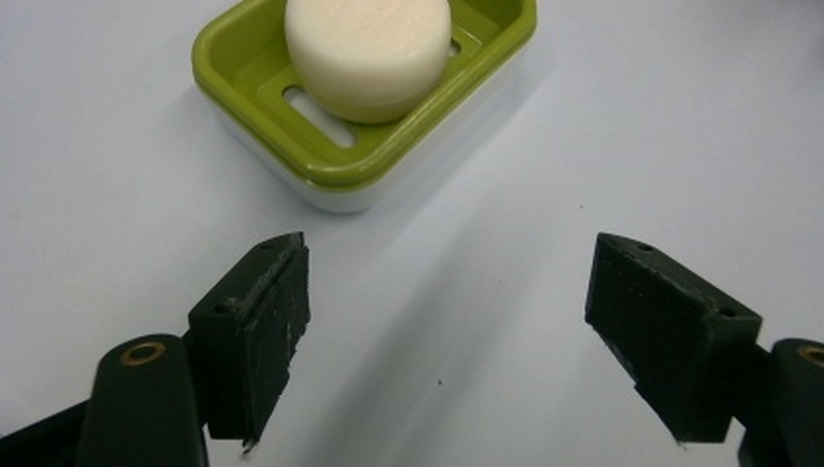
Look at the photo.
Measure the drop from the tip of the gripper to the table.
The drop is 6.1 cm.
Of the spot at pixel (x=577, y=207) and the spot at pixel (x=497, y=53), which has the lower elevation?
The spot at pixel (x=577, y=207) is lower.
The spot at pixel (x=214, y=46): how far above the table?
Its height is 3.5 cm.
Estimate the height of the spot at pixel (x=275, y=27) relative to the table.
Its height is 2.5 cm.
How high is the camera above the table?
The camera is at 16.9 cm.
